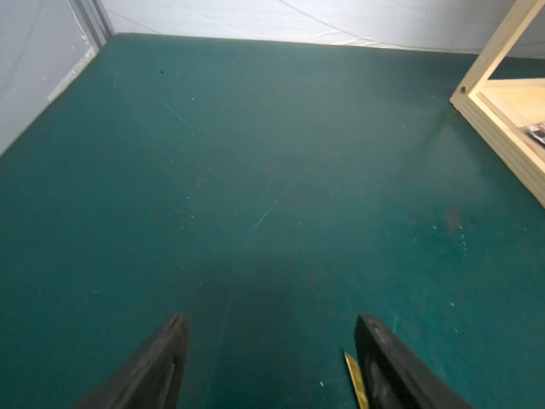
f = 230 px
- How far is the point at [514, 379] from me, looking through this camera?
- Around 13.3 cm
- What's the camera depth reading for the point at [182, 78]?
- Around 29.5 cm
- distance from camera to the point at [187, 280]?
- Around 15.7 cm
- From where this photo was taken, how far away is the point at [406, 220]?
- Around 18.7 cm
- Measured from the camera, is the point at [17, 390] farther than the point at [331, 84]?
- No
- Find the depth of the point at [57, 388].
- Around 12.6 cm
- The point at [17, 390] and the point at [187, 280]: distance?
- Around 9.6 cm
